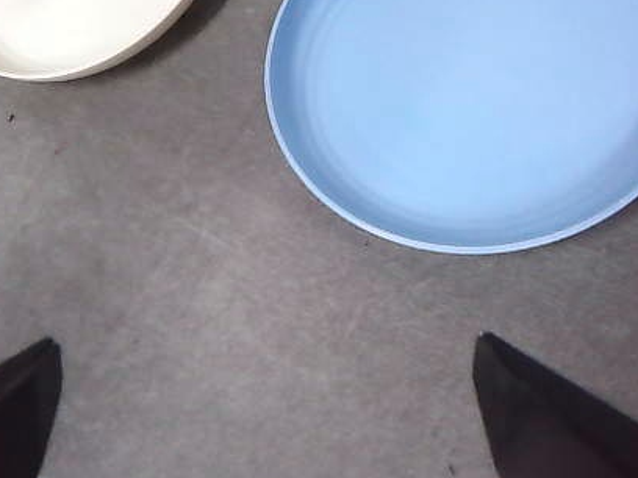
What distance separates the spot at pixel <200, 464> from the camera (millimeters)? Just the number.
335

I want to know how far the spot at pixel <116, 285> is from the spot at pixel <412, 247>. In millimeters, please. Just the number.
155

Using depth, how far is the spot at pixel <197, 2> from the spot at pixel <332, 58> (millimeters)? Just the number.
99

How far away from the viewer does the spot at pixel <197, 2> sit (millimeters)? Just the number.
406

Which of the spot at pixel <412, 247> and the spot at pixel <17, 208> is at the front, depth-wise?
spot at pixel <412, 247>

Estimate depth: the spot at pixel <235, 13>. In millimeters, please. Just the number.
397

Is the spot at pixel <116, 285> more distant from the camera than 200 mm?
yep

